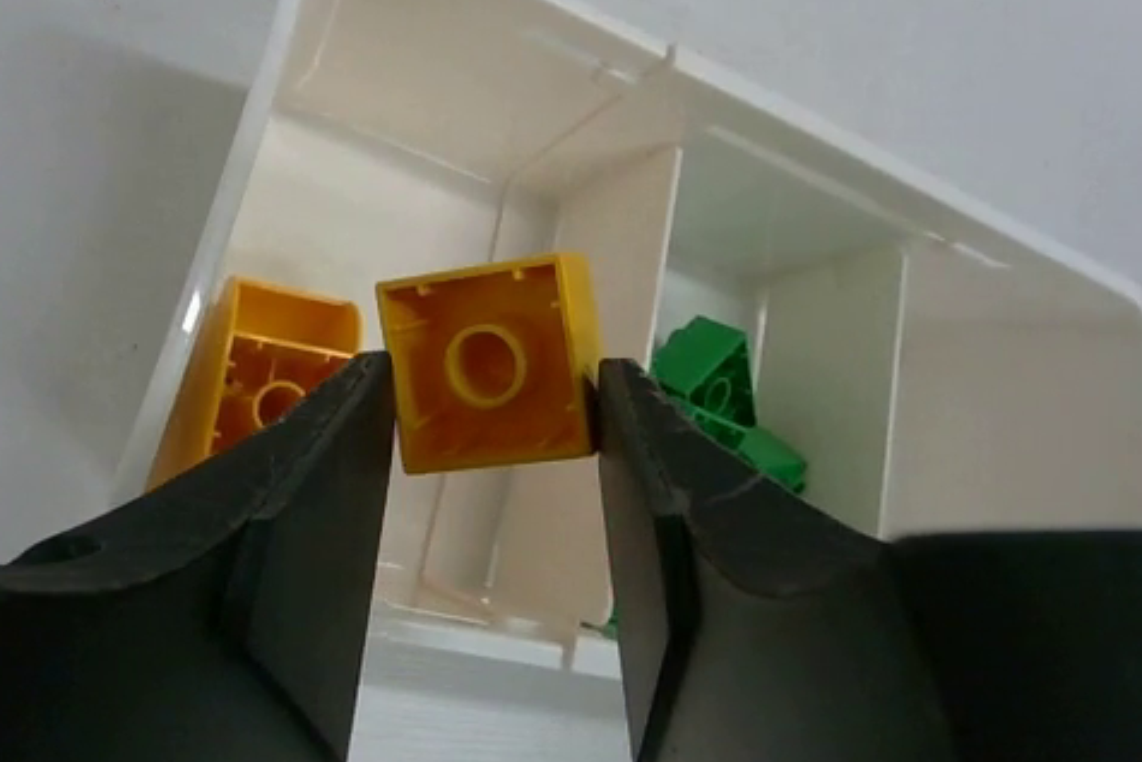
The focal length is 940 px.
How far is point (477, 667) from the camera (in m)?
0.269
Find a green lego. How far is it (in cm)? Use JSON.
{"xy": [703, 359], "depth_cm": 28.1}
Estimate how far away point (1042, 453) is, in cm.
31.3
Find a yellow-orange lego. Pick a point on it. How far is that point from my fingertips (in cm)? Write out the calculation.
Where the fingertips would meet: pixel (509, 378), depth ≈ 14.9 cm
Yellow-orange lego: pixel (496, 344), depth ≈ 14.4 cm
Forward = object depth - fingertip depth = 14.4 - 14.9 = -0.5 cm
Right of the fingertips ≈ -0.2 cm
Down from the fingertips ≈ -0.6 cm
Distance = √(forward² + right² + down²) = √((-0.5)² + (-0.2)² + (-0.6)²) = 0.8 cm
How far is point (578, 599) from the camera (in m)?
0.225
